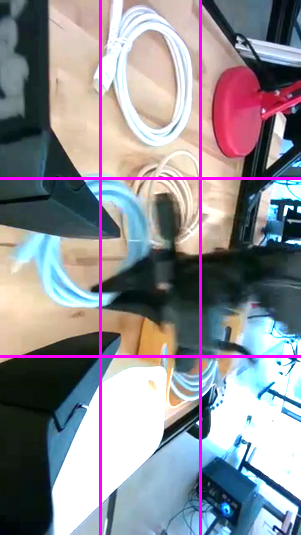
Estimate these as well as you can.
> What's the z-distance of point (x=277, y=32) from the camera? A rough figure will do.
It's roughly 544 mm from the lens.
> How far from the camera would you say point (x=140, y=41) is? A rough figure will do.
It's 323 mm away.
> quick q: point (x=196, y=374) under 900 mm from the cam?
Yes.
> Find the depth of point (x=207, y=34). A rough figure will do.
Point (x=207, y=34) sits about 413 mm away.
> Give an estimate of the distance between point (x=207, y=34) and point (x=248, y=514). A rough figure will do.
Looks like 3773 mm.
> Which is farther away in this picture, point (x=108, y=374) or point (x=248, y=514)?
Farther: point (x=248, y=514)
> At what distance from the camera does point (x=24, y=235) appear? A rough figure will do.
270 mm.
